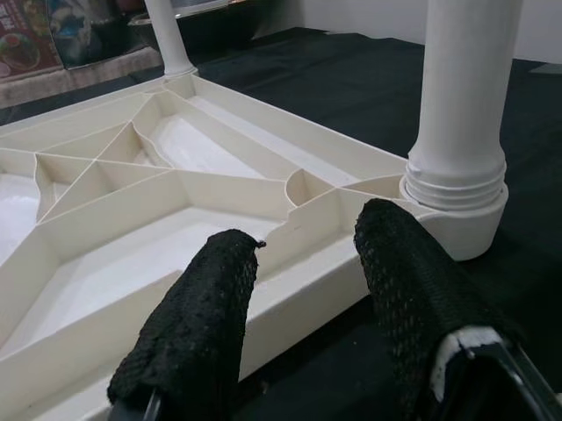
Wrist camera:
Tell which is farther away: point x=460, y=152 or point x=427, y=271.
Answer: It's point x=460, y=152.
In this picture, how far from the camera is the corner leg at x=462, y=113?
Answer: Somewhere near 16.0 cm.
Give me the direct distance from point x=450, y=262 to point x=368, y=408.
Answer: roughly 9.3 cm
